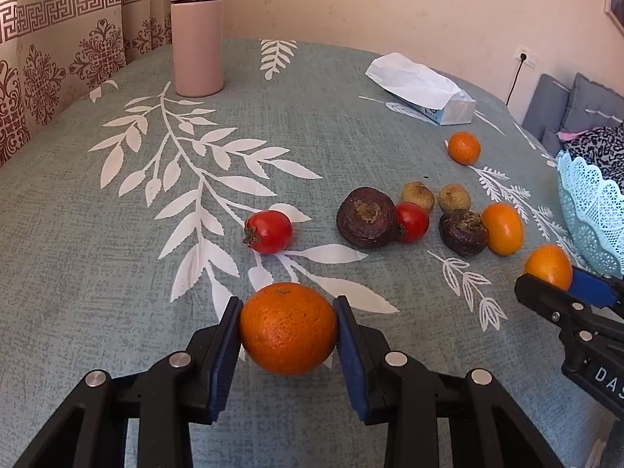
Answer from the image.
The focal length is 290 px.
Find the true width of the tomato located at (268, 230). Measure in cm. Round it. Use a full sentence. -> The width across the tomato located at (268, 230) works out to 3 cm.
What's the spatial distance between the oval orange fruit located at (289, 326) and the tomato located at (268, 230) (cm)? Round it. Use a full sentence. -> Measured point to point, the oval orange fruit located at (289, 326) and the tomato located at (268, 230) are 7 cm apart.
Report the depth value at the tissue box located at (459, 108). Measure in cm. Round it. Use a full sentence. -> The tissue box located at (459, 108) has a depth from the camera of 33 cm.
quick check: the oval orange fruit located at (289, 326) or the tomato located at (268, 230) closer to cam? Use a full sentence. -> Out of the oval orange fruit located at (289, 326) and the tomato located at (268, 230), closest to the camera is the oval orange fruit.
